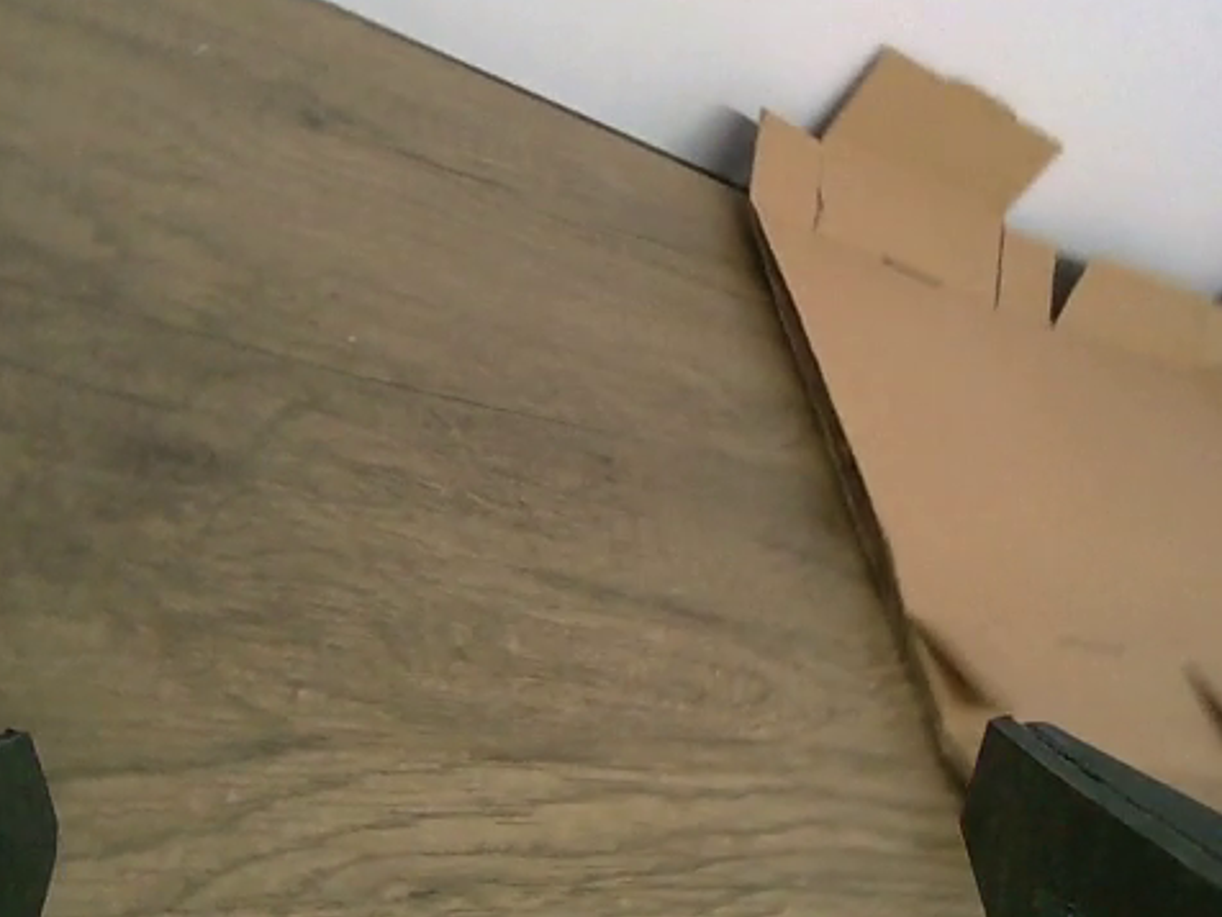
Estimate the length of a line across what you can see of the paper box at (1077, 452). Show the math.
Actual size: about 41.3 cm
Edge pixels: (938, 78), (1201, 783)
Size in the image = sqrt((1201 - 938)^2 + (783 - 78)^2) = 752 px
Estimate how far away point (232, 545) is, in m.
0.297
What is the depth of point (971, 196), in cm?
68.5
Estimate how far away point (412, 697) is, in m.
0.300
